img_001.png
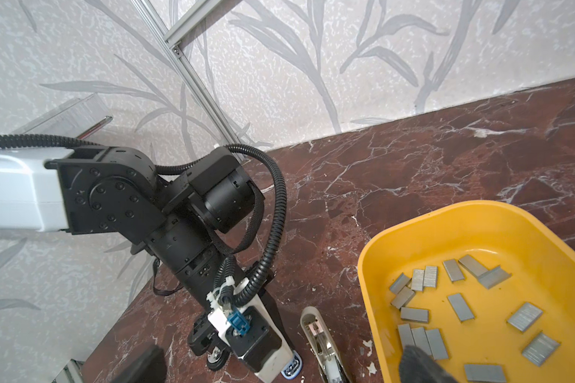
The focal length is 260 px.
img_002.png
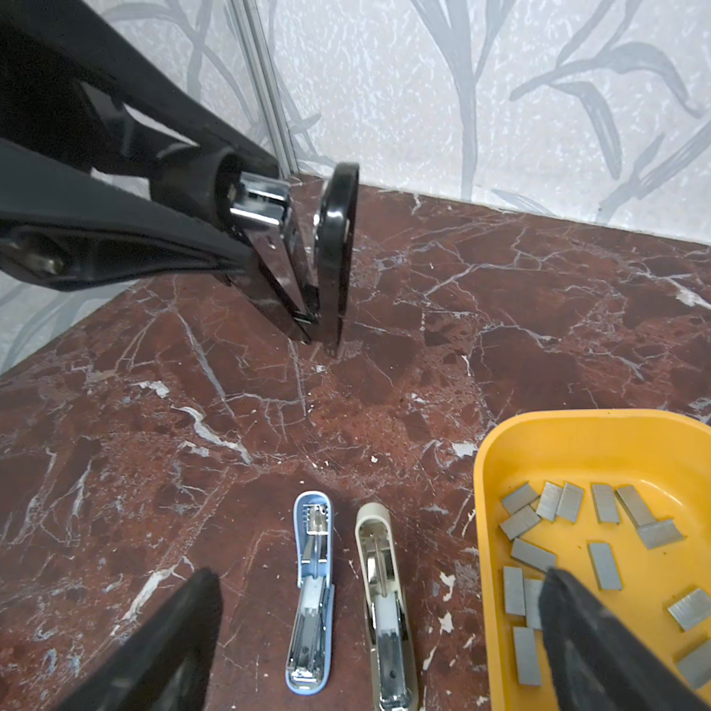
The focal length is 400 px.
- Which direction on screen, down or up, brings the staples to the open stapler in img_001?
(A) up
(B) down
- B
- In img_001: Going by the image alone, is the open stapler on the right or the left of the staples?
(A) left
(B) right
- A
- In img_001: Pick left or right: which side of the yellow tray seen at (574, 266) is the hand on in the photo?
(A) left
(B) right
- A
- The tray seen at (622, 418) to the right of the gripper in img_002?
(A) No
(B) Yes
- B
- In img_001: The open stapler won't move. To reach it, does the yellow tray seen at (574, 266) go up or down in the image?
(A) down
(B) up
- A
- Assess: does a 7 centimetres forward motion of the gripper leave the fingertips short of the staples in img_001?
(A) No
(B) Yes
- B
